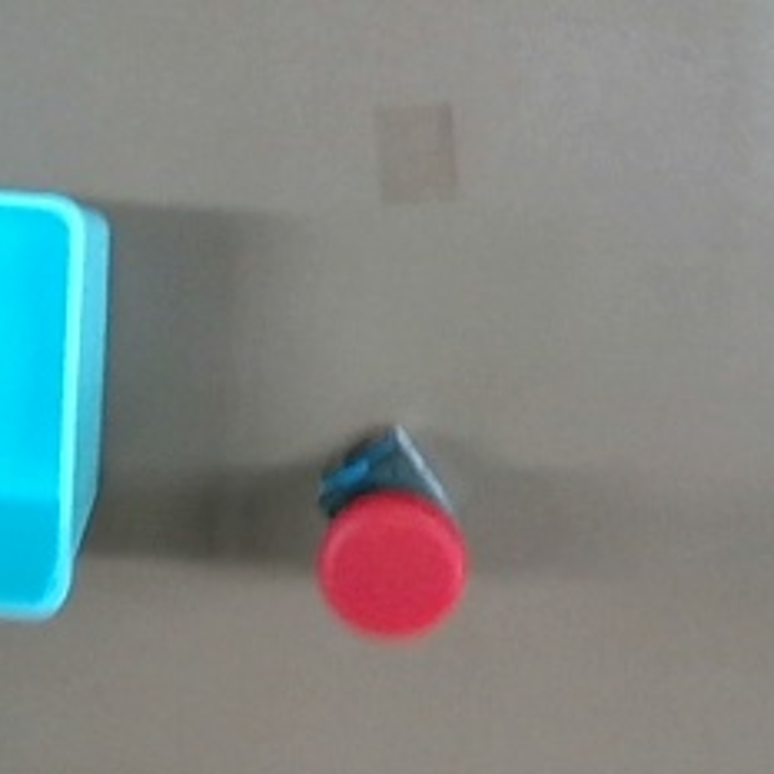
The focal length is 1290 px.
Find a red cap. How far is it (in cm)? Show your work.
Position in the image: (393, 566)
Edge pixels: (320, 564), (466, 564)
Size in pixels = 466 - 320 = 146 px
True size ≈ 3.7 cm
Distance from the camera = focal length · true size / size in pixels = 1290 · 3.7 / 146 = 32.7 cm
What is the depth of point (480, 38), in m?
0.385
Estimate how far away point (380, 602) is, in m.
0.324
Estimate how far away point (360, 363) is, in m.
0.398
